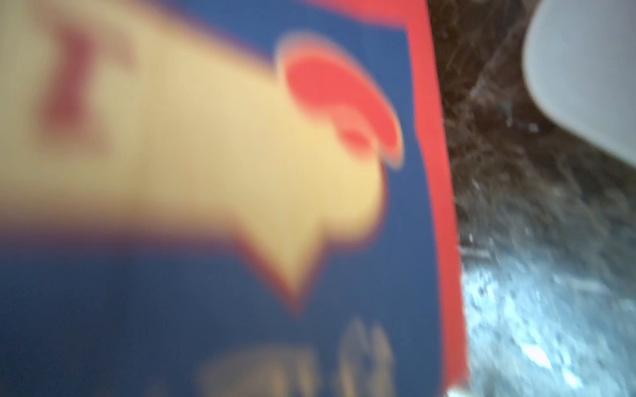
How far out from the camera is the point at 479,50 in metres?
0.108

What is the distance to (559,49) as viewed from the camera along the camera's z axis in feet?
0.277

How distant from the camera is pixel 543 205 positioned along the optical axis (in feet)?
0.333

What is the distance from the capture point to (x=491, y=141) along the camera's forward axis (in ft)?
0.367

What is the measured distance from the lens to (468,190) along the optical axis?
0.403 ft

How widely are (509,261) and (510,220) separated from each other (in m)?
0.021

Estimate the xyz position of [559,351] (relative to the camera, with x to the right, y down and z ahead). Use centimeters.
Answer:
(11.5, 6.9, 10.5)

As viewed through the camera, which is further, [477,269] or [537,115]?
[477,269]

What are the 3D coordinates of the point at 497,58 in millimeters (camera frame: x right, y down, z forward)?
(84, -61, 104)

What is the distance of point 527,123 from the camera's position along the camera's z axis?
0.101m

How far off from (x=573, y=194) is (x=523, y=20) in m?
0.073

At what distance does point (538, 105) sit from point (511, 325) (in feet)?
0.341

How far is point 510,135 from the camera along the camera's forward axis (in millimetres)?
106

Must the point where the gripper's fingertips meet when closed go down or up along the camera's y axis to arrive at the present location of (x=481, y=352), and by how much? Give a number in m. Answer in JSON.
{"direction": "down", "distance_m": 0.036}

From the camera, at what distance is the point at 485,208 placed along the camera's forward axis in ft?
0.388

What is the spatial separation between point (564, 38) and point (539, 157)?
0.043 meters

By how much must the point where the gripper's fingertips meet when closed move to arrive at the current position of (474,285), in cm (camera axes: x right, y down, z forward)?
(9.1, -0.3, 3.4)

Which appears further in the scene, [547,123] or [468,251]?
[468,251]

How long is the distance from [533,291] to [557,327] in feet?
0.053

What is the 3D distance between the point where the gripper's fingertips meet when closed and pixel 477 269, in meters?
0.097

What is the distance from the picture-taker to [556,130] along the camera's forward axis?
0.094 metres

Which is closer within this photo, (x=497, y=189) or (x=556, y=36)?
(x=556, y=36)

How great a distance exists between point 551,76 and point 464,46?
0.042 metres

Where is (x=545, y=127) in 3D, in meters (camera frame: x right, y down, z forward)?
(0.099, -0.028, 0.097)
